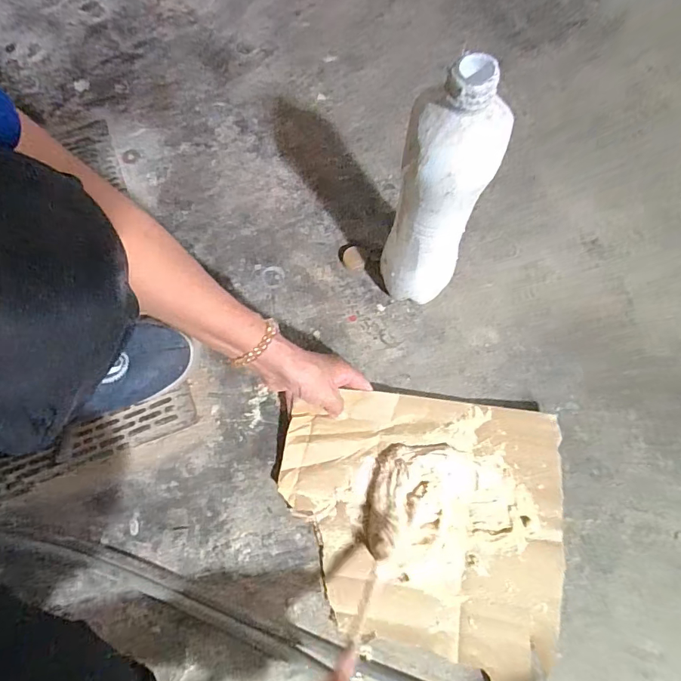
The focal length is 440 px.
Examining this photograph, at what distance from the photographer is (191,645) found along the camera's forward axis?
42.4cm

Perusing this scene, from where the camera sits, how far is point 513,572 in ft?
1.429

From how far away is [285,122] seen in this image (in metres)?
0.621

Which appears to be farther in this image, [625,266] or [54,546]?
[625,266]

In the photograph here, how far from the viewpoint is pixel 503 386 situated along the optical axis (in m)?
0.505

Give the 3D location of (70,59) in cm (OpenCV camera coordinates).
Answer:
(-39.2, -40.8, 63.8)

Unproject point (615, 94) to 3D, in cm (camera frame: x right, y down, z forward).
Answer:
(40.6, -36.3, 64.9)

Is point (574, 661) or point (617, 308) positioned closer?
point (574, 661)

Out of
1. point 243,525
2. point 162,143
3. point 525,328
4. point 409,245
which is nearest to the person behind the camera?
point 409,245

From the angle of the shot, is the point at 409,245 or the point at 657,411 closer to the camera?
the point at 409,245

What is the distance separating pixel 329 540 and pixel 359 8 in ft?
2.600

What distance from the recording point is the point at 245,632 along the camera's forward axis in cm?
42.7

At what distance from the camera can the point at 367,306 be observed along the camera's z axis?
0.533 meters

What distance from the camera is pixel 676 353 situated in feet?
1.681

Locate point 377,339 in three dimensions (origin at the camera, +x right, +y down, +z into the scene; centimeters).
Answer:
(4.3, -0.1, 52.1)

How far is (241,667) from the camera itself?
42.0 cm

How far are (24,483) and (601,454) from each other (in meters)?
0.619

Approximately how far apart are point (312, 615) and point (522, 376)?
339 millimetres

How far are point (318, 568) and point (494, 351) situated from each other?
1.009 ft

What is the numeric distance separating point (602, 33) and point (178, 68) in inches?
25.73

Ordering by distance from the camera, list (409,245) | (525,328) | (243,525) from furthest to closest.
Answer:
(525,328) > (243,525) > (409,245)

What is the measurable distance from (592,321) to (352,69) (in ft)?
1.616

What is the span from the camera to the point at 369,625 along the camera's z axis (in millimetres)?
421
